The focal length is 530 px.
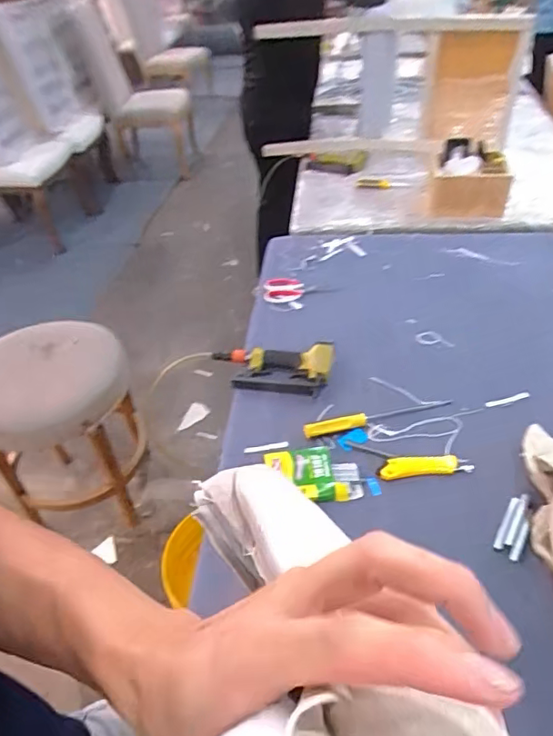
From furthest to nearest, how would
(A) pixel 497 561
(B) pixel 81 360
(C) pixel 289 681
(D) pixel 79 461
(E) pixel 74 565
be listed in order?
(D) pixel 79 461, (B) pixel 81 360, (A) pixel 497 561, (E) pixel 74 565, (C) pixel 289 681

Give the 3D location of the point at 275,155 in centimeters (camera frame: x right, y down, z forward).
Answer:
(-0.5, -81.0, 203.8)

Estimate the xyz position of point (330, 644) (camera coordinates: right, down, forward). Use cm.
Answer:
(1.7, 8.6, 16.6)

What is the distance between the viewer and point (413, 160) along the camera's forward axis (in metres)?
1.89

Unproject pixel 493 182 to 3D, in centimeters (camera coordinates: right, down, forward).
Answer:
(64.6, -55.4, 159.1)

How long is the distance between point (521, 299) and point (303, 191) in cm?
84.7

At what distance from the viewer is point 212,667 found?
203 millimetres

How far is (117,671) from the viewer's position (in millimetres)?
249

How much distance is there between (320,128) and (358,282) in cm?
117.7

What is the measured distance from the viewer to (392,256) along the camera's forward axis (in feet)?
4.81

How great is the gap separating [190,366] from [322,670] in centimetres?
209.3

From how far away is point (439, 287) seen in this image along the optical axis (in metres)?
1.35

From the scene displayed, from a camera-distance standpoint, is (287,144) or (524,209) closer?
(524,209)

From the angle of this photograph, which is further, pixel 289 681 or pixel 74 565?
pixel 74 565

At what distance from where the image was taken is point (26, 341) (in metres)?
1.60

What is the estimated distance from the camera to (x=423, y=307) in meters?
1.26

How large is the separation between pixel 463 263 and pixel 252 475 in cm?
108.6

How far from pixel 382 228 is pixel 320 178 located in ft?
1.17

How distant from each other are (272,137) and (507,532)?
68.39 inches

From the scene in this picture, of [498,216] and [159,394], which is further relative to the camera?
[159,394]

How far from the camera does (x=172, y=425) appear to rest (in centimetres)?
209.1

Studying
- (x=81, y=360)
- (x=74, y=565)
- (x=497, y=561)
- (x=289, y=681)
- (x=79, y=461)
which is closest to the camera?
(x=289, y=681)

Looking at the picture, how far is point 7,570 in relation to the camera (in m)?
0.33
